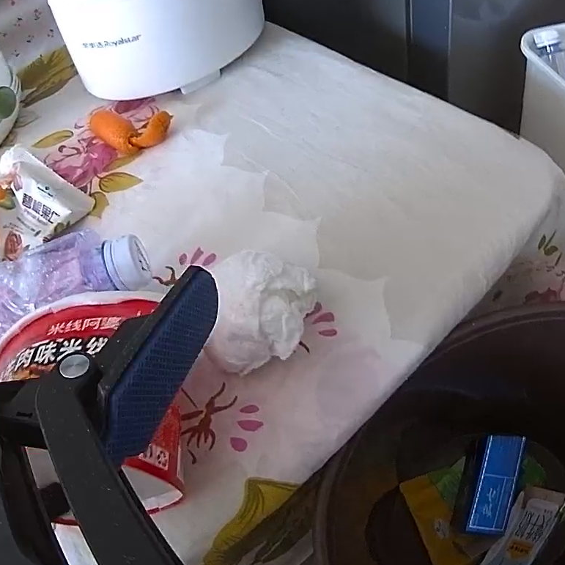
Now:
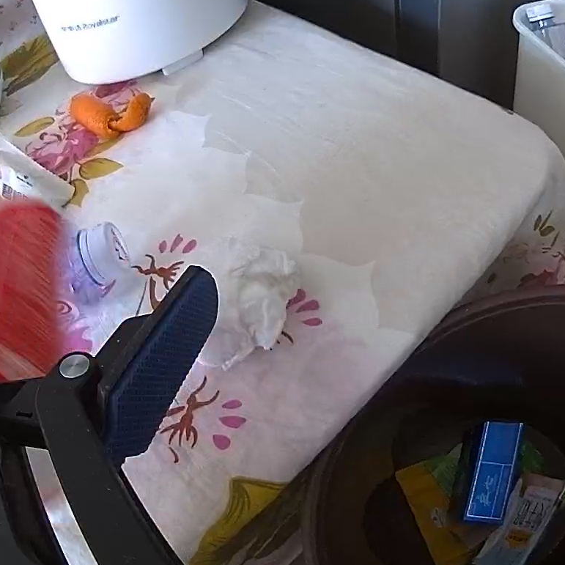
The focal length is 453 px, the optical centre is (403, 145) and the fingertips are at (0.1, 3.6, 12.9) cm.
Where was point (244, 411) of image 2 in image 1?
[261, 415]
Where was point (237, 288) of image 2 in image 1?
[259, 301]
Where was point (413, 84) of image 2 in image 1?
[424, 109]
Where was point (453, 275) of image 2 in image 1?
[462, 291]
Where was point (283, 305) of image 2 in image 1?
[301, 318]
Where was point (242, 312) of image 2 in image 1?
[262, 323]
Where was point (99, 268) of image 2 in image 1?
[123, 278]
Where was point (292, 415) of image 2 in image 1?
[307, 420]
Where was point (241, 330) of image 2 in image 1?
[260, 339]
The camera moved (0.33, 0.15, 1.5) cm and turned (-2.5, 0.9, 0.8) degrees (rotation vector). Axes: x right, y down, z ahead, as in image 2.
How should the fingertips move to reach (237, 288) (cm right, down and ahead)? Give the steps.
In image 1: (259, 301)
Lens distortion: too large to triangulate
Depth by eye ≈ 18.0 cm
Right of the camera ≈ -7.2 cm
Down from the camera ≈ 6.2 cm
Offset = (right, down, depth) - fingertips = (-7.2, 6.2, 18.0) - (0.1, 3.6, 12.9) = (-7.3, 2.6, 5.1) cm
Between the fingers? no
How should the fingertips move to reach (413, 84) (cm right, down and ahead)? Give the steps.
In image 1: (424, 109)
Lens distortion: small
With the camera's turn undone = (424, 109) rotated by (2.5, -0.9, -0.8) degrees = (416, 89)
Disparity in y = 89 - 84 = 5 px, too small to triangulate
Depth by eye ≈ 34.5 cm
Right of the camera = (x - centre x) × depth / focal length = (413 - 403) × 34.5 / 453 = 0.8 cm
Down from the camera = (y - centre y) × depth / focal length = (84 - 145) × 34.5 / 453 = -4.6 cm
Offset = (right, down, depth) - fingertips = (0.8, -4.6, 34.5) - (0.1, 3.6, 12.9) = (0.7, -8.2, 21.6) cm
Between the fingers? no
